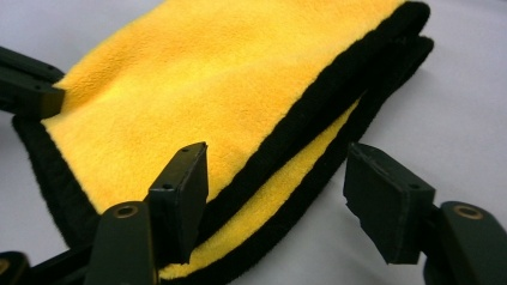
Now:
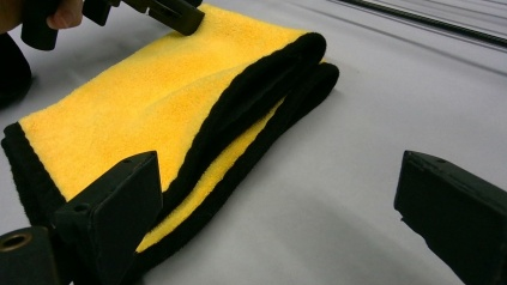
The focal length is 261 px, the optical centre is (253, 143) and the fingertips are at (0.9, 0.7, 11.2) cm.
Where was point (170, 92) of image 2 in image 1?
[218, 70]
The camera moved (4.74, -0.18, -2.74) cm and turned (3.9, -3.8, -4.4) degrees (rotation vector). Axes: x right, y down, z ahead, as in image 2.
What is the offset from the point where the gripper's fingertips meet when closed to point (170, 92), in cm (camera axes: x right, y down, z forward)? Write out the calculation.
In image 1: (218, 70)
Lens distortion: small
Without the rotation = (218, 70) rotated by (-3.9, 3.8, 4.4) degrees = (241, 87)
Disparity in x = 241 - 170 = 71 px
Pixels from centre = 241 - 253 = -12 px
Depth = (focal length * move right - pixels from centre * move ahead) / disparity = (261 * 4.74 - (-12) * (-2.74)) / 71 = (1237.14 - 32.88) / 71 = 1204.26 / 71 = 17.0 cm
Right of the camera = (x - centre x) * depth / focal length = (170 - 253) * 17.0 / 261 = -5.4 cm
Down from the camera = (y - centre y) * depth / focal length = (92 - 143) * 17.0 / 261 = -3.3 cm
Offset = (right, down, depth) - fingertips = (-5.4, -3.3, 17.0) - (0.9, 0.7, 11.2) = (-6.3, -4.0, 5.8) cm
Would closing now pinch that exact spot? no
